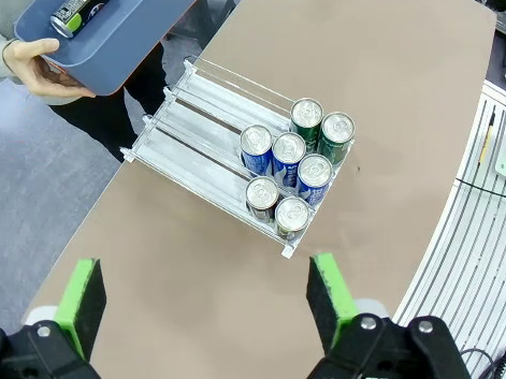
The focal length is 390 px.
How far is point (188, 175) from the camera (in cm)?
73.2
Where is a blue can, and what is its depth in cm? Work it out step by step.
Pixel: (256, 137)
Edges: (242, 150), (271, 150)
Size in pixels = 271 - 242 = 29 px
Real size ≈ 4.4 cm
Depth = focal length · real size / size in pixels = 390 · 4.4 / 29 = 59.2 cm
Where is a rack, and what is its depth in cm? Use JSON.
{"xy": [189, 140], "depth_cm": 75.8}
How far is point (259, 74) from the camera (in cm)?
79.3
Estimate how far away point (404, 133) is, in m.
0.690
